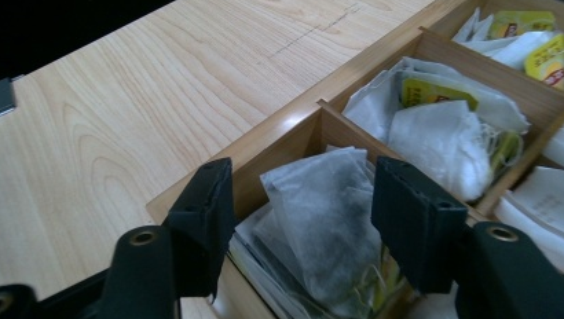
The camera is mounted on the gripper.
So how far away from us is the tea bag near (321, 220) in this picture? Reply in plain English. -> I'd estimate 10.8 centimetres.
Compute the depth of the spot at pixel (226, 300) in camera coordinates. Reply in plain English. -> The spot at pixel (226, 300) sits about 9.2 centimetres away.
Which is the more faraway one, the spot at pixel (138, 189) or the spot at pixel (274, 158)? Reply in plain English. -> That would be the spot at pixel (138, 189).
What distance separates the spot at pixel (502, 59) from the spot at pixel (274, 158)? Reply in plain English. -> 12.8 centimetres or so.
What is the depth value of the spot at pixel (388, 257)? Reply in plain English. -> 11.1 centimetres.
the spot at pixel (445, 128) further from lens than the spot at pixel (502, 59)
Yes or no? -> No.
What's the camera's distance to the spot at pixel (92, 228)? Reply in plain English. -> Somewhere near 18.5 centimetres.
